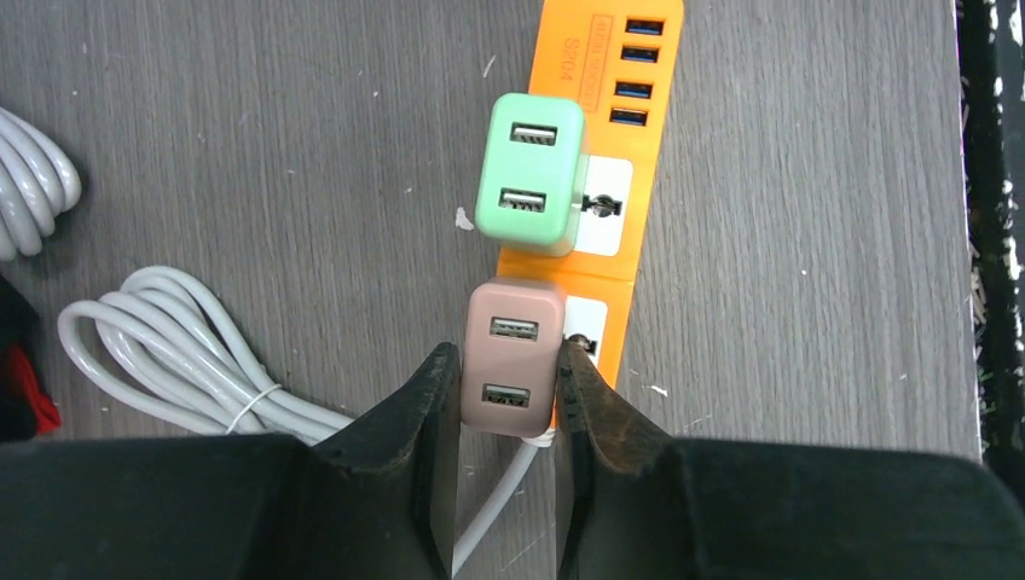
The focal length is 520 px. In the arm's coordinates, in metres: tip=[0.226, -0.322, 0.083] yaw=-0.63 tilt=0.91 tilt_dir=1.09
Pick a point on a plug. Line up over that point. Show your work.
Plug: at (517, 307)
Going straight down, the gripper lands at: (503, 355)
Error right in the picture ≈ 0.007 m
Error up in the picture ≈ 0.014 m
Picture right, in the arm's axes = (cos(yaw), sin(yaw)) = (cos(-0.63), sin(-0.63)) = (0.808, -0.589)
Picture up, in the arm's axes = (-sin(yaw), cos(yaw)) = (0.589, 0.808)
Move = error right × picture right + error up × picture up = 0.007 × (0.808, -0.589) + 0.014 × (0.589, 0.808) = (0.014, 0.007) m
Goal = tip + move = (0.226, -0.322) + (0.014, 0.007) = (0.240, -0.315) m
Distance to move = √(0.014² + 0.007²) = 0.016 m
Lined up before the move (within 0.02 m)? 0.016 < 0.02, so yes
